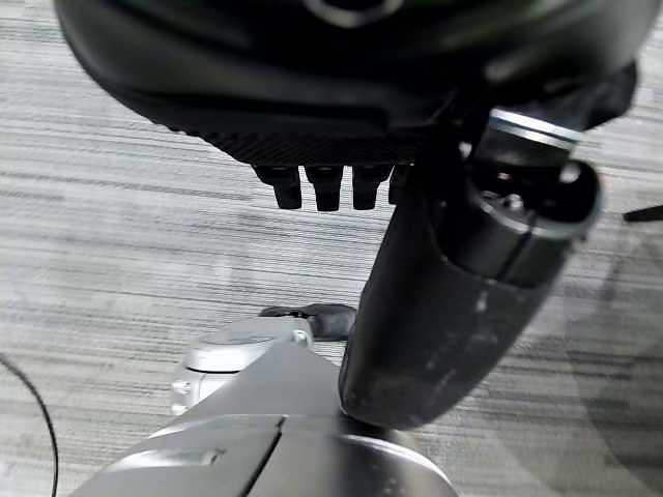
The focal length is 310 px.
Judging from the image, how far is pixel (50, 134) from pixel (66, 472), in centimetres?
62.8
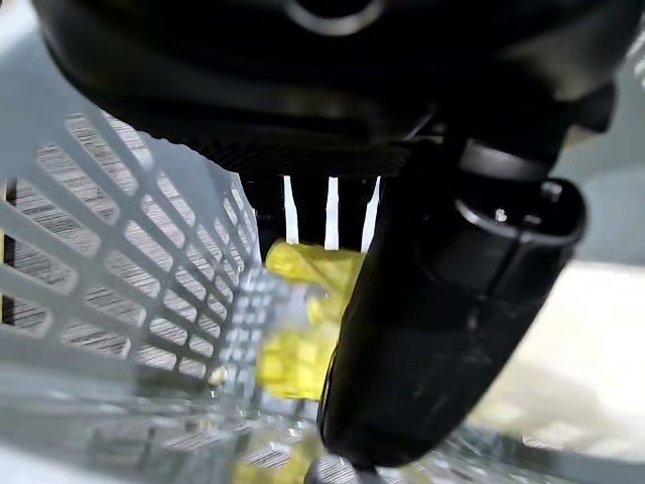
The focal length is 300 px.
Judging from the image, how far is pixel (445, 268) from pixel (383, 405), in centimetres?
4.2
